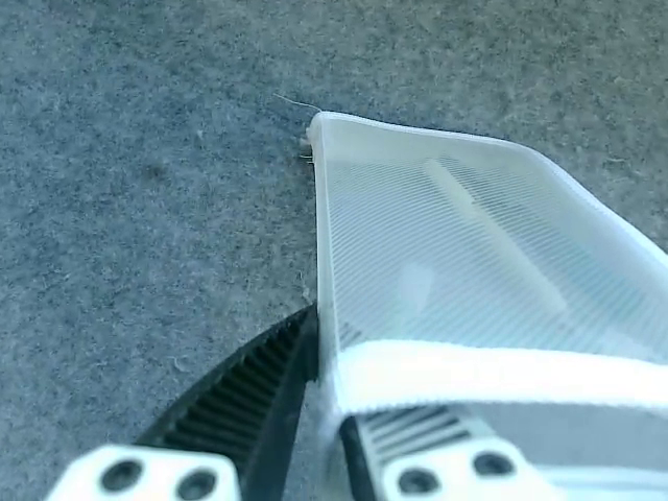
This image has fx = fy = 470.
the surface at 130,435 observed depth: 25.9cm
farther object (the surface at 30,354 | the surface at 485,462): the surface at 30,354
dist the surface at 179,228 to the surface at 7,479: 16.5cm
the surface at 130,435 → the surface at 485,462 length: 23.6cm
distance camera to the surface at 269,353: 11.5cm
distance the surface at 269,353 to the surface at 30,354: 21.8cm
